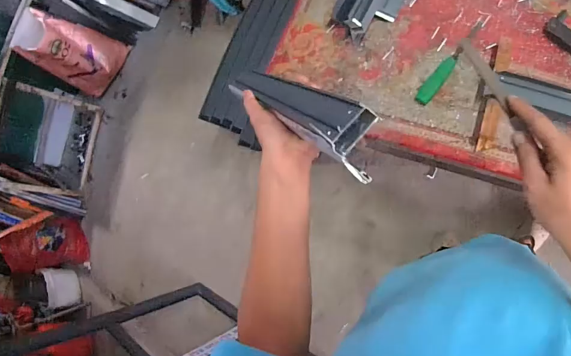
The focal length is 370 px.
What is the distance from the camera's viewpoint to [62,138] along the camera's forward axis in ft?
8.520

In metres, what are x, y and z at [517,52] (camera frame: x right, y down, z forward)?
(0.454, -0.251, 0.594)

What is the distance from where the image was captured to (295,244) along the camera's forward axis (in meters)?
0.413

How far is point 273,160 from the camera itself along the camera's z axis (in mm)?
422

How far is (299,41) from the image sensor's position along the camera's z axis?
815 millimetres

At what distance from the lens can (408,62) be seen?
69.5cm

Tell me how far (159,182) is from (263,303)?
171.6 centimetres

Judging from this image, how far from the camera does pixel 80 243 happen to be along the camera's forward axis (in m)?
2.324

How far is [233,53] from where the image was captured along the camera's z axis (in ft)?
3.975

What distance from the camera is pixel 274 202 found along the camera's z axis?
0.416 metres

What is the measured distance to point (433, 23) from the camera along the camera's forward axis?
676 millimetres

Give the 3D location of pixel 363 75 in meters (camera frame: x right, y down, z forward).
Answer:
(0.160, -0.215, 0.735)

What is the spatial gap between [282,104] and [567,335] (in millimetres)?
398

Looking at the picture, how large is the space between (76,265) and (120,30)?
164.6 centimetres

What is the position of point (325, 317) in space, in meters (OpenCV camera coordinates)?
(0.131, 0.523, 1.310)

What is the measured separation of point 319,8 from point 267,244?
62.1 centimetres
